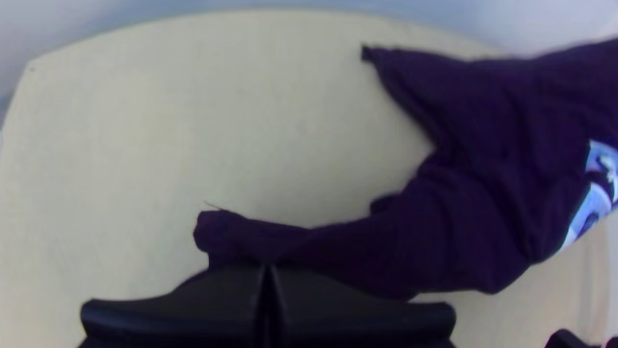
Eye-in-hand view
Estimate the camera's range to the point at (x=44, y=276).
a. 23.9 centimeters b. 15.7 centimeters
b. 15.7 centimeters
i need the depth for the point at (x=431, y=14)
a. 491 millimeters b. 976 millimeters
a. 491 millimeters
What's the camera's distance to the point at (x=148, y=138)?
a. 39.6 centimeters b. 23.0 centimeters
b. 23.0 centimeters
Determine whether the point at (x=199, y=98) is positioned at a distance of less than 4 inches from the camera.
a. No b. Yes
a. No
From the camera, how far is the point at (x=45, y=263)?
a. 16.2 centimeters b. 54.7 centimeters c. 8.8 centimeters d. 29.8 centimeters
a. 16.2 centimeters
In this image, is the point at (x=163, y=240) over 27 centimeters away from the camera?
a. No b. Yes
a. No
